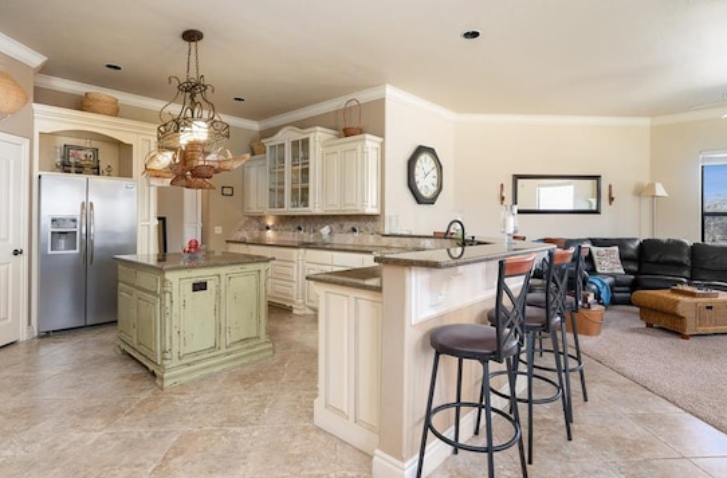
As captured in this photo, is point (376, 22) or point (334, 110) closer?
point (376, 22)

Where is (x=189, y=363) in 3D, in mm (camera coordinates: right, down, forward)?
(-1289, 918, 2958)

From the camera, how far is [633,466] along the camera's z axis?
6.32ft

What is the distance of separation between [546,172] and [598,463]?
4.96 metres

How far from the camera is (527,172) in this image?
607 centimetres

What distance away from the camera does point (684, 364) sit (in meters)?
3.22

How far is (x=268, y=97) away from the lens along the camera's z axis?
511cm

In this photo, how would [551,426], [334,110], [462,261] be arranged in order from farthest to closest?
1. [334,110]
2. [551,426]
3. [462,261]

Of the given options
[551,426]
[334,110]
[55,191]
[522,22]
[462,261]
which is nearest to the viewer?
[462,261]

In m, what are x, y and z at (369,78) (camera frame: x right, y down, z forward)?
(0.07, -1.84, 4.40)

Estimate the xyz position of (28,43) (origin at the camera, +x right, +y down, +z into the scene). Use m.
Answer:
(-3.08, -1.80, 3.62)

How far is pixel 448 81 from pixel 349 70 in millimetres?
1192

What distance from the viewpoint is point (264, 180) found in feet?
19.8

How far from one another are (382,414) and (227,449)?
2.96ft

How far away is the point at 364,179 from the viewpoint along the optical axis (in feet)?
15.3

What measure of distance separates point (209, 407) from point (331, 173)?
3.17m

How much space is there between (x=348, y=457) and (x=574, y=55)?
4.02m

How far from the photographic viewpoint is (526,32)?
129 inches

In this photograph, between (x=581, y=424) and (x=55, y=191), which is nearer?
(x=581, y=424)

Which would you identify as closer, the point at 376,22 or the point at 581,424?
the point at 581,424

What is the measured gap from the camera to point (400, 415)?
176 centimetres

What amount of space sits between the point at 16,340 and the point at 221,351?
233cm

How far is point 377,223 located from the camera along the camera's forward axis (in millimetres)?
4977
